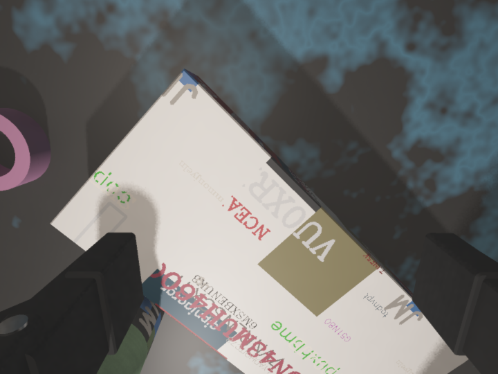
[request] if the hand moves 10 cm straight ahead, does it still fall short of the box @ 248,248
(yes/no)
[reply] No
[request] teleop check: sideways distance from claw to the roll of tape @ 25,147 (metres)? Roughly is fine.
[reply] Left by 0.14 m
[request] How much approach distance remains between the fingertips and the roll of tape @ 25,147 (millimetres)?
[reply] 89 mm
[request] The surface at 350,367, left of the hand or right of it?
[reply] Right
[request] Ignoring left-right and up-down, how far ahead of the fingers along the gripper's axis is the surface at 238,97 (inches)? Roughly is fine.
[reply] 4 in
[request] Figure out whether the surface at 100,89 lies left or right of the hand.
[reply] Left
